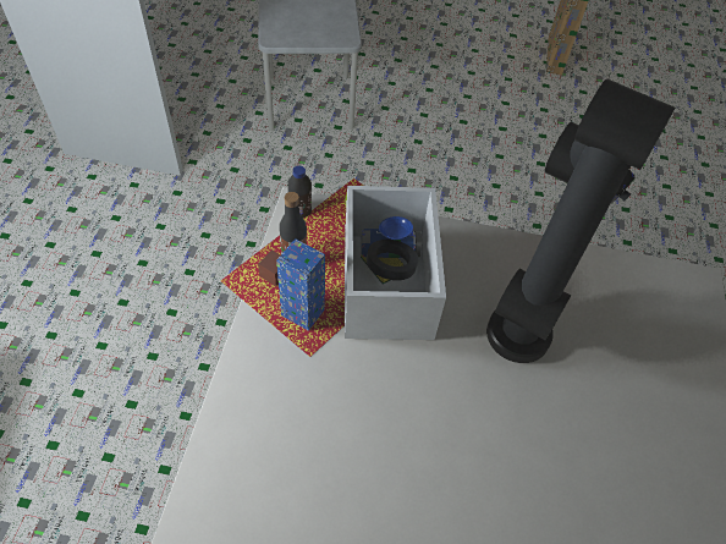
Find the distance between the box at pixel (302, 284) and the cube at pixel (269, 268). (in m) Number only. 0.19
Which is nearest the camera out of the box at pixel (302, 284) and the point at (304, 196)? box at pixel (302, 284)
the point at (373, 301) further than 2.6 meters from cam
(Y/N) N
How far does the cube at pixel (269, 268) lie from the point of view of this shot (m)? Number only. 1.52
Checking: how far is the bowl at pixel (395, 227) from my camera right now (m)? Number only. 1.54
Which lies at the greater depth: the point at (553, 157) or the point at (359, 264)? point at (359, 264)
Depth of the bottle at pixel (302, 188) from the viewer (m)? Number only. 1.60
